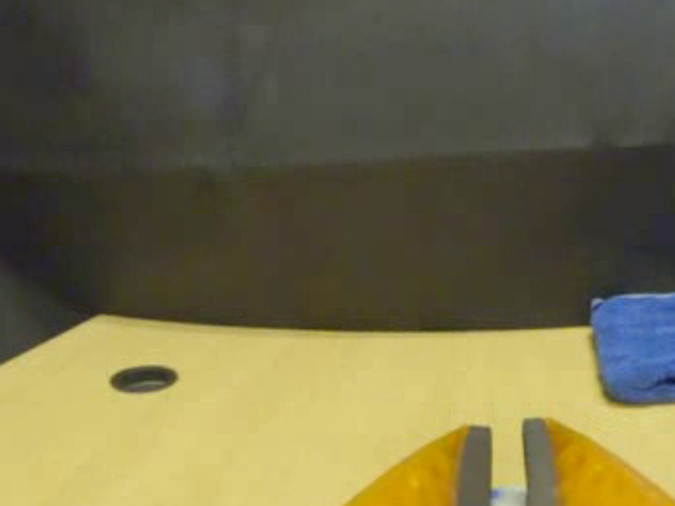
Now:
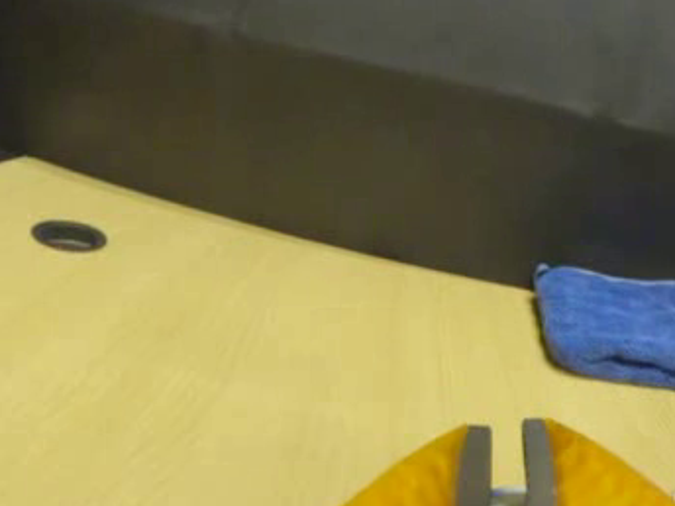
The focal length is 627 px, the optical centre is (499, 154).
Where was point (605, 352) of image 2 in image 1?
[656, 377]
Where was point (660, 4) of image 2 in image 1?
[625, 16]
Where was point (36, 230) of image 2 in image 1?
[114, 379]
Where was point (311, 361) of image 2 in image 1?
[371, 446]
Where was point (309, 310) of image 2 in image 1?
[371, 397]
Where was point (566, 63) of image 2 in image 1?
[551, 101]
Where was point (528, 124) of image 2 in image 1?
[536, 169]
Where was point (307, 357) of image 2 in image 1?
[368, 443]
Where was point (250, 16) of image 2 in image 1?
[245, 139]
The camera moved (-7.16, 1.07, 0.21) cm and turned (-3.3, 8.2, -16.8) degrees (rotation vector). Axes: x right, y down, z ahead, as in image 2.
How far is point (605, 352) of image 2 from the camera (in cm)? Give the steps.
Match in image 1: (656, 377)
Lens distortion: too large to triangulate
Depth by eye: about 41.4 cm
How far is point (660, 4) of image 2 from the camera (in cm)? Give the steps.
Match in image 1: (625, 16)
Lens distortion: too large to triangulate
Depth by eye: about 54.6 cm
